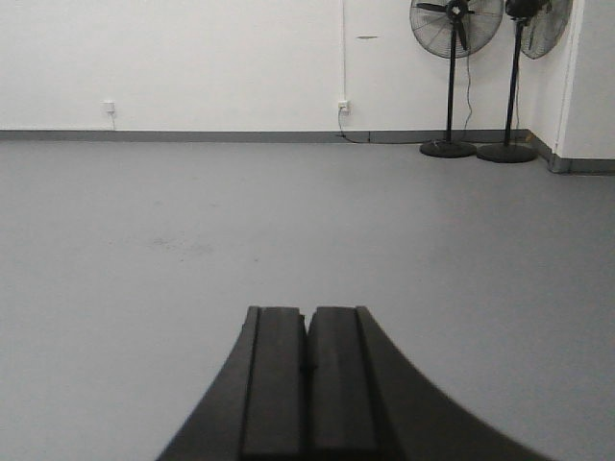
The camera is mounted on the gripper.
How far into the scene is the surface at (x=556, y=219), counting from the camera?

roughly 2.30 meters

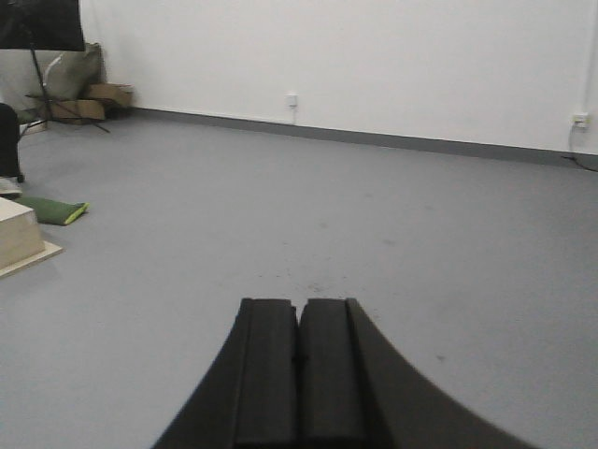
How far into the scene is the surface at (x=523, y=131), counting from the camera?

roughly 2.89 meters

